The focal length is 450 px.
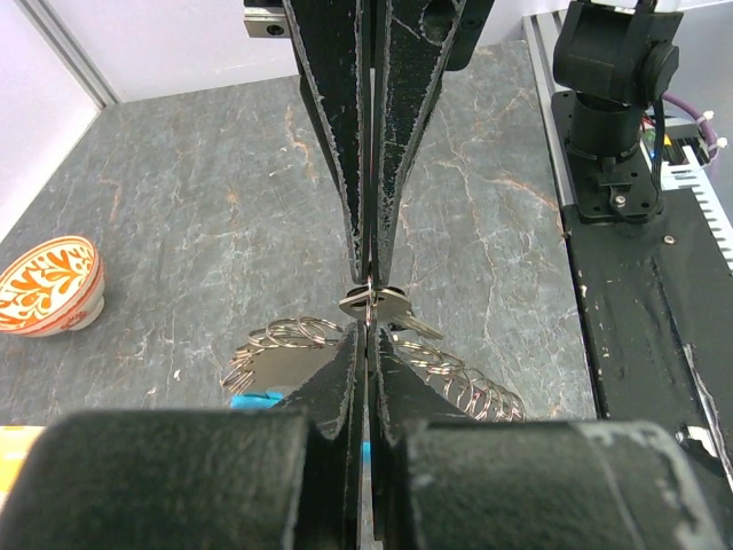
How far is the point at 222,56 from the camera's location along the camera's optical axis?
73.2 centimetres

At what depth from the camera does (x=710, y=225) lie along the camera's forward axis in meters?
0.381

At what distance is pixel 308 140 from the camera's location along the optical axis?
1.913 feet

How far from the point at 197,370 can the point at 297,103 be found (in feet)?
1.358

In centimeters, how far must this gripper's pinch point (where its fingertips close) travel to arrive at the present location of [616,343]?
26.9

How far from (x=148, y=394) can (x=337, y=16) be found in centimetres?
39.4

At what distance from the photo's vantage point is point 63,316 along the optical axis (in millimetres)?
417

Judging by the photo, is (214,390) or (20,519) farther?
(214,390)

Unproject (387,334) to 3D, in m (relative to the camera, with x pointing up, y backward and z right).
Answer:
(-0.018, -0.138, 0.004)

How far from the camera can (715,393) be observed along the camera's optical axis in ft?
0.989

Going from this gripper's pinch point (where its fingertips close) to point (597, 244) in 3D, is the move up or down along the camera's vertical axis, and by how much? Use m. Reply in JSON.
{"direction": "up", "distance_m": 0.047}

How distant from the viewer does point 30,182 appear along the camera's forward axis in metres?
0.665

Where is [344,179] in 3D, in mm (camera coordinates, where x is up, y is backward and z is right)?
(27, -125, -8)

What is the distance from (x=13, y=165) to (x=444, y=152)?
24.65 inches

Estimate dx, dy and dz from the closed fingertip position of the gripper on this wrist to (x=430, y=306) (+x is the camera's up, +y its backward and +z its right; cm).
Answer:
(-0.8, -24.6, 5.2)

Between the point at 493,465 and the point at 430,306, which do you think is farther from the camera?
the point at 430,306

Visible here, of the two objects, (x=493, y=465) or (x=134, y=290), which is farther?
(x=134, y=290)

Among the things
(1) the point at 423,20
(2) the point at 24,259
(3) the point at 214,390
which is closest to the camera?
(1) the point at 423,20

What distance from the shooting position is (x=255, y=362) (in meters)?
0.169

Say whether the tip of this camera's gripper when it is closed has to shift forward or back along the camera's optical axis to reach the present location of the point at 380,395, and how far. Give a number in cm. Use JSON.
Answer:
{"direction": "back", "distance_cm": 6.1}

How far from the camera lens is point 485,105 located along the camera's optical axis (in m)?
0.548

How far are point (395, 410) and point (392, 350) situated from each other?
41 mm

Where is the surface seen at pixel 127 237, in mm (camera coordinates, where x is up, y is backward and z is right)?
(48, -544, -300)

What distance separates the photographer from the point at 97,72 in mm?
775

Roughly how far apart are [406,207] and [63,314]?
1.136ft

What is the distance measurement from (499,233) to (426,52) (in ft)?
1.106

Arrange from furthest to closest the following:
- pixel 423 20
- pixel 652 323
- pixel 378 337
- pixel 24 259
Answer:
pixel 24 259 → pixel 652 323 → pixel 378 337 → pixel 423 20
